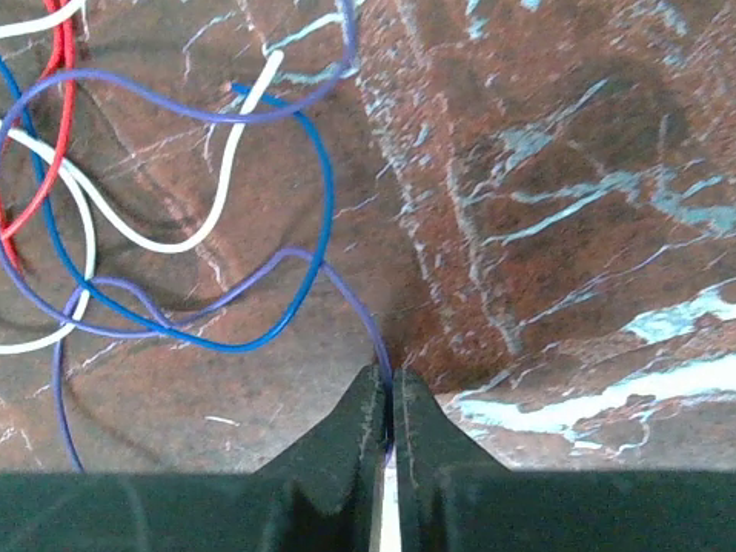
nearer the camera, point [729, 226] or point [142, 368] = point [729, 226]
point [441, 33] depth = 13.3 centimeters
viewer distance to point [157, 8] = 14.6 centimeters
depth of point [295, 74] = 14.2 centimeters
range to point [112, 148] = 15.6 centimeters
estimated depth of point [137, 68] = 15.0 centimeters
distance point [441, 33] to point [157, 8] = 6.7 centimeters
